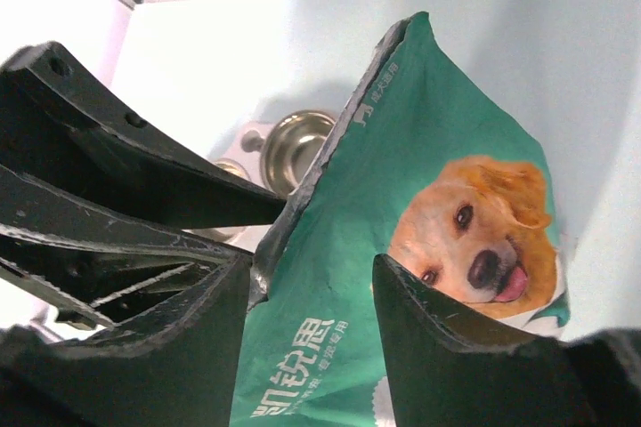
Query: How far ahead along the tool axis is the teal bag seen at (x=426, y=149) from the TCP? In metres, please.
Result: About 0.064 m.
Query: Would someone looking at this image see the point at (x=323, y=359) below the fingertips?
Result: Yes.
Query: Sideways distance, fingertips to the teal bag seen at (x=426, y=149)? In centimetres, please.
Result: Right 5.8 cm.
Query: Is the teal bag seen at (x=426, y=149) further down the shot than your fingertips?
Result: No.
